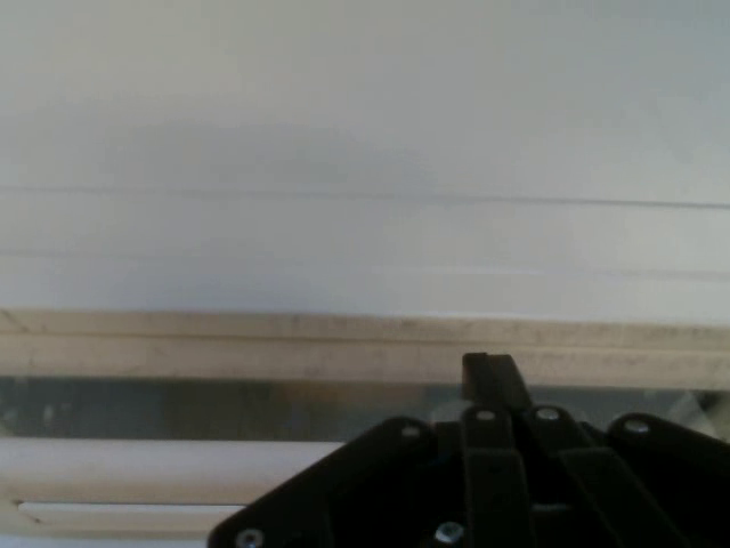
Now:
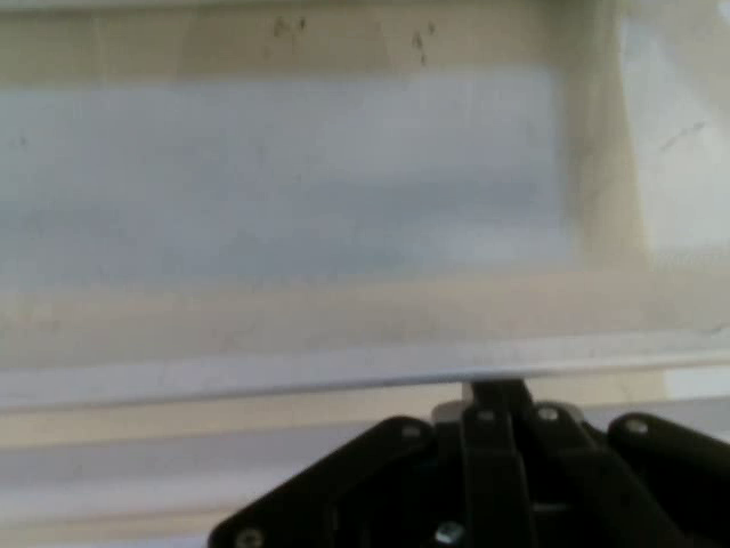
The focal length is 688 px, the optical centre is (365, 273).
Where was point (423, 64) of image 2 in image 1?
out of view
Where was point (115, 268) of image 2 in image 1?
out of view
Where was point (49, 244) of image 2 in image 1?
out of view
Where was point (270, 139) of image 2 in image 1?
out of view
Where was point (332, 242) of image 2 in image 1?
out of view
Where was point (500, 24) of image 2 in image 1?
out of view
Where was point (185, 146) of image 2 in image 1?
out of view
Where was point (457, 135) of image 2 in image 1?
out of view
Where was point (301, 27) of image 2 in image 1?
out of view
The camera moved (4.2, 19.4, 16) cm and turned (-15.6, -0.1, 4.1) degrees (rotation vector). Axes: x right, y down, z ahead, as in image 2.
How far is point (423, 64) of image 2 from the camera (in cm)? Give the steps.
Same point in image 1: out of view, so can't triangulate
Estimated depth ≈ 36.3 cm
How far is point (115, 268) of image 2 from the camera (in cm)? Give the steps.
Same point in image 1: out of view, so can't triangulate
Estimated depth ≈ 31.9 cm
